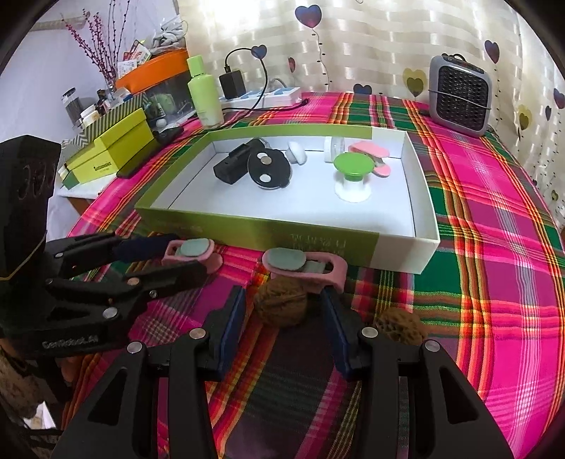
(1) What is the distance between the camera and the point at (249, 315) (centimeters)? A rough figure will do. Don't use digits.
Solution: thirteen centimetres
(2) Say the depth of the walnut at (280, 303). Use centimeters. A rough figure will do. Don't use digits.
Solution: eleven centimetres
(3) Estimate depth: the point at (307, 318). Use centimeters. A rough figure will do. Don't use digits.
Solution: twelve centimetres
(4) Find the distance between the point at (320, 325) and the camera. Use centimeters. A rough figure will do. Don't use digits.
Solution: twelve centimetres
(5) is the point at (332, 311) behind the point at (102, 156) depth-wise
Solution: no
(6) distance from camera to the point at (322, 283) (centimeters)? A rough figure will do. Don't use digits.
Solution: twelve centimetres
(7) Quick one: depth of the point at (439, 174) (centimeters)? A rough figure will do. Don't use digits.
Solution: eighteen centimetres
